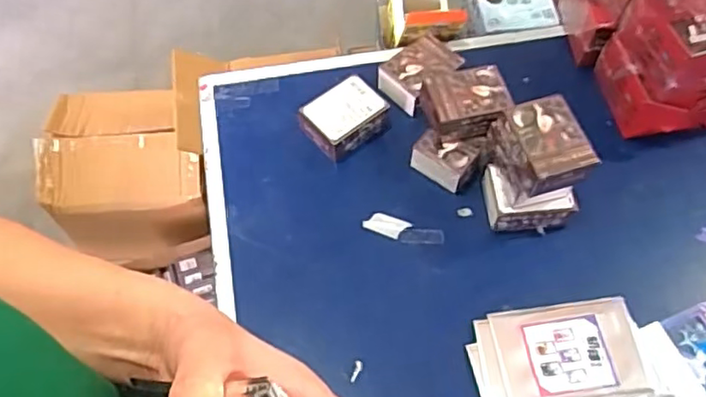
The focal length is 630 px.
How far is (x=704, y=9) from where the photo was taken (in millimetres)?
736

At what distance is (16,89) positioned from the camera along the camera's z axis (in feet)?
6.59

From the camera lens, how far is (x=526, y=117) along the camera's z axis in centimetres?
69.3

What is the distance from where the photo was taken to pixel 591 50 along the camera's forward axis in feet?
2.88

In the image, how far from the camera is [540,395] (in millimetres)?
659

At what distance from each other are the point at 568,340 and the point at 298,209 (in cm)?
34.9

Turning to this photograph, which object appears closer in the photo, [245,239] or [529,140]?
[529,140]

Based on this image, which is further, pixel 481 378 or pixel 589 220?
pixel 589 220

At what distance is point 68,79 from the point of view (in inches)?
79.83

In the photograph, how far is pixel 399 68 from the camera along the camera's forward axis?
0.85m

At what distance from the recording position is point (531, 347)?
68.9 centimetres

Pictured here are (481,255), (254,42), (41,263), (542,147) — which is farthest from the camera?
(254,42)

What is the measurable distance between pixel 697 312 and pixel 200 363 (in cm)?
65.4

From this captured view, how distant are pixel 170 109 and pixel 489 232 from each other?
881 millimetres

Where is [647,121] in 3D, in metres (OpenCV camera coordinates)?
(0.382, -0.100, 0.814)

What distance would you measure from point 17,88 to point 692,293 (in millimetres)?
2000

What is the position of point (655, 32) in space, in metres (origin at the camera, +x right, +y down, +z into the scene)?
(0.366, -0.201, 0.758)

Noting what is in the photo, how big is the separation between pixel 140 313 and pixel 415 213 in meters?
0.49

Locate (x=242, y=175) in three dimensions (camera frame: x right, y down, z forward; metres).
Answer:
(-0.143, -0.029, 0.812)

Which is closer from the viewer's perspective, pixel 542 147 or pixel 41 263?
pixel 41 263

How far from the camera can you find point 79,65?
204.7cm

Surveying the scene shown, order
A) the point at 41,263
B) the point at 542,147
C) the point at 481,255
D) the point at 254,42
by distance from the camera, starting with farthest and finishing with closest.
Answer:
the point at 254,42 → the point at 481,255 → the point at 542,147 → the point at 41,263

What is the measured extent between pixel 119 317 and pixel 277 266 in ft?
1.36
